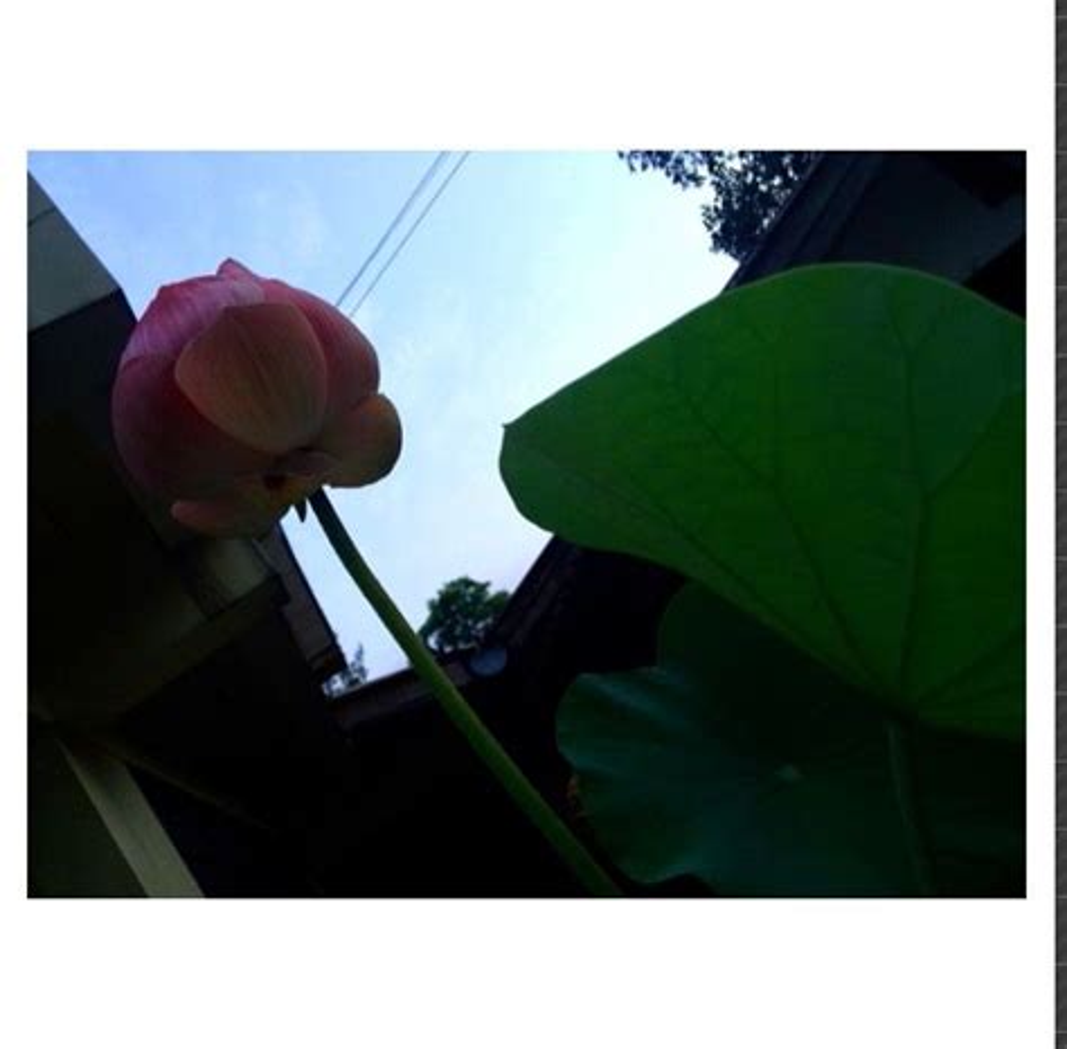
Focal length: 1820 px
the green stem at x=462, y=707 z-depth: 87.1 cm
distance camera to the pink lotus flower at x=248, y=401: 89.4 cm
point-to-point distance the point at x=723, y=440–the pink lotus flower at x=248, y=401: 29.2 cm
